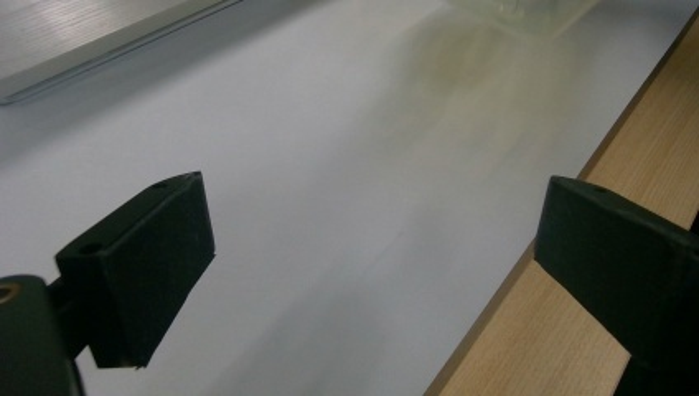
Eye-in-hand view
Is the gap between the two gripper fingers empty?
Yes, nothing is between them.

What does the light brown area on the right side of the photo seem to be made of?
It seems to be made of wood or a wood-grain laminate.

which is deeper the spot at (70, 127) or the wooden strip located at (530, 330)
spot at (70, 127)

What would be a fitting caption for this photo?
A robot gripper's open black fingers hover over a pale, shadowed surface.

